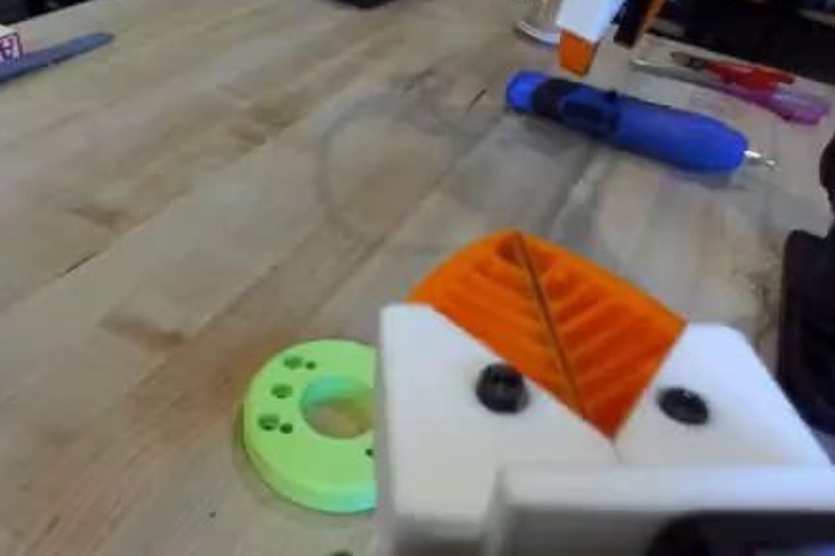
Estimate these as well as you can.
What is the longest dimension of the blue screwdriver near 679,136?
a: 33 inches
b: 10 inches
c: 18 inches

b

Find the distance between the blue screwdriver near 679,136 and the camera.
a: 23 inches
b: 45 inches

a

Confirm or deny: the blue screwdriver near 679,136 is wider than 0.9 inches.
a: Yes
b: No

a

